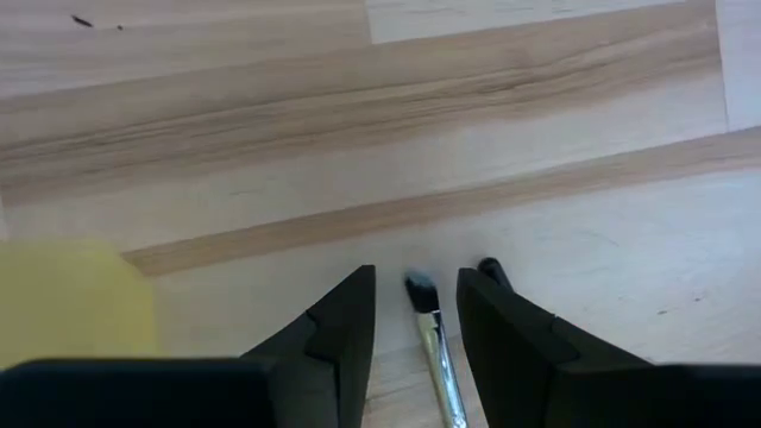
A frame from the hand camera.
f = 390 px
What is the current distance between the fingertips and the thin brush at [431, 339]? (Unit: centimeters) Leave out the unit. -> 2.0
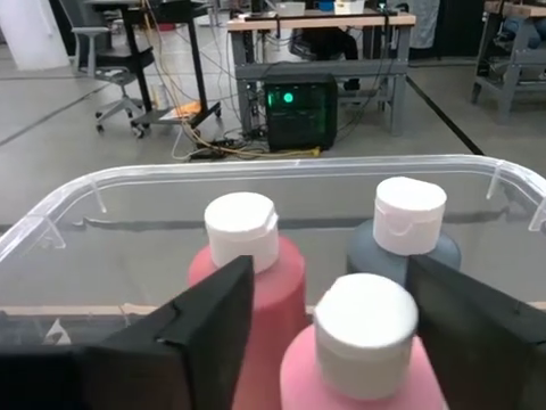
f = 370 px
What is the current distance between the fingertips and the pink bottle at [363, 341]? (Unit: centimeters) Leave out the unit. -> 2.7
